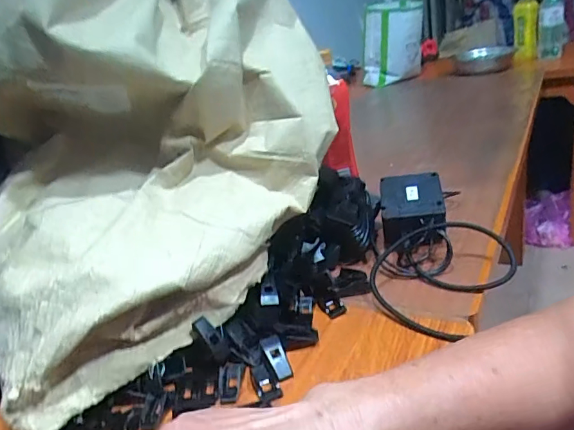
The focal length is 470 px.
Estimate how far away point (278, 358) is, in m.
0.402
